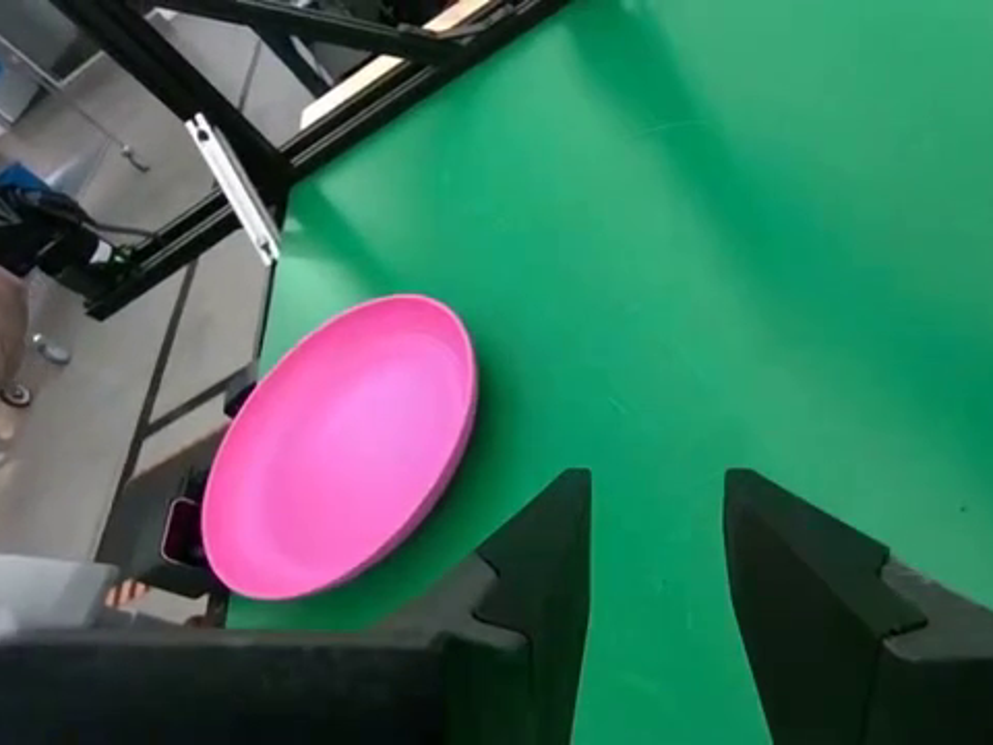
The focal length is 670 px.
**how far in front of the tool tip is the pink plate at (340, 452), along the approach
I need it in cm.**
27.2 centimeters

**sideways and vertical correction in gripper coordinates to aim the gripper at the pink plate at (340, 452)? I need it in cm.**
left: 16.8 centimeters, then down: 13.2 centimeters

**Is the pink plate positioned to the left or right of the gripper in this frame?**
left

